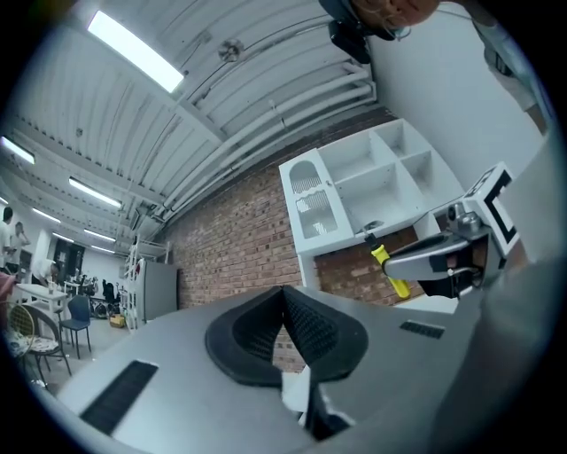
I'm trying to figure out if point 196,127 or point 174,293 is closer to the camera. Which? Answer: point 196,127
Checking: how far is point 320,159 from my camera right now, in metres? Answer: 0.805
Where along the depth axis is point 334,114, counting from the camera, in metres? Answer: 1.132
